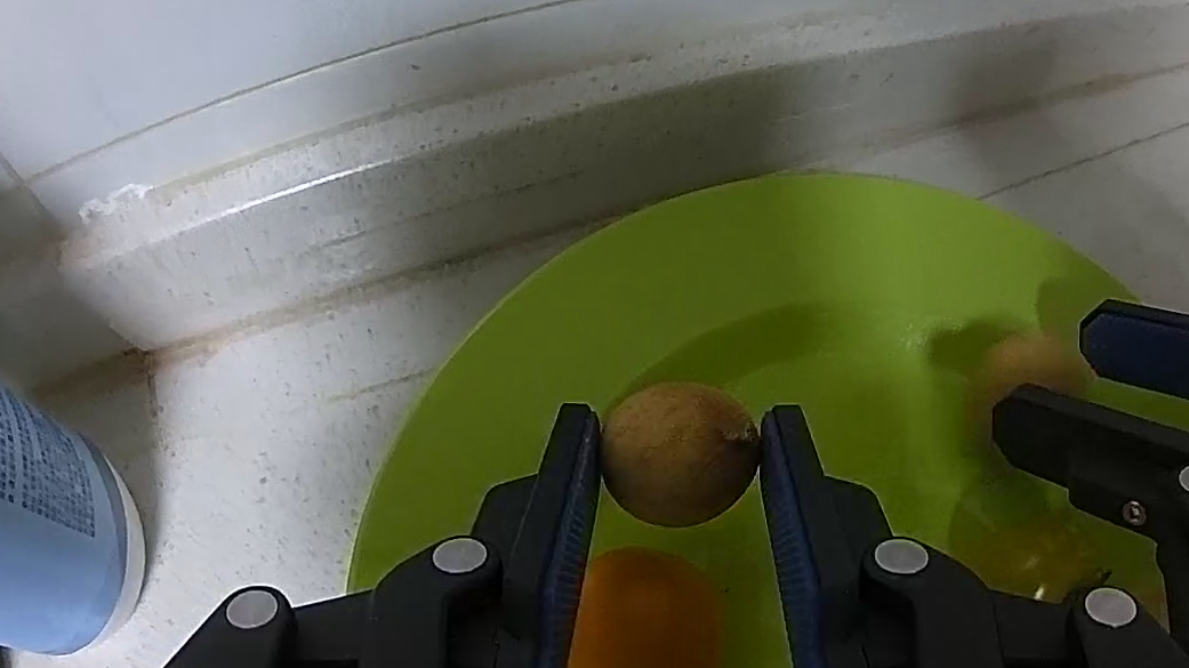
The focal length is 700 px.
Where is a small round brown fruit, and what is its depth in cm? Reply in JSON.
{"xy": [680, 453], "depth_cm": 10.8}
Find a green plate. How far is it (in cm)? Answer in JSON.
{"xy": [462, 385], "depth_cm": 14.2}
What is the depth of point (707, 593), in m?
0.117
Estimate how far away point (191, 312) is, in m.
0.152
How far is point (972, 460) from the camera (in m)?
0.156
